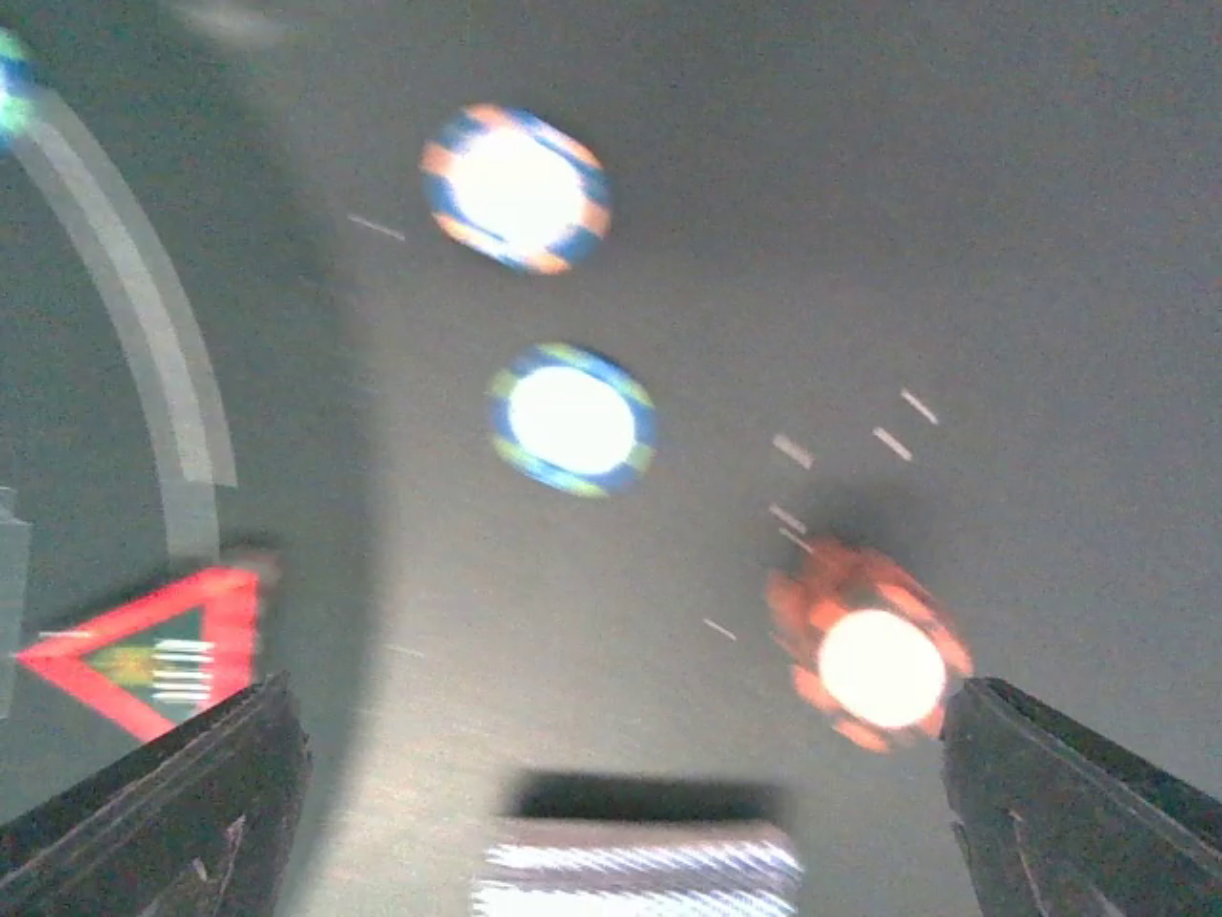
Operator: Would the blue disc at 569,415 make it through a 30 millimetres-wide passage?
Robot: No.
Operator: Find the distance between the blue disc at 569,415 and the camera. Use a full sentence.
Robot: The camera sees the blue disc at 569,415 at a depth of 217 millimetres.
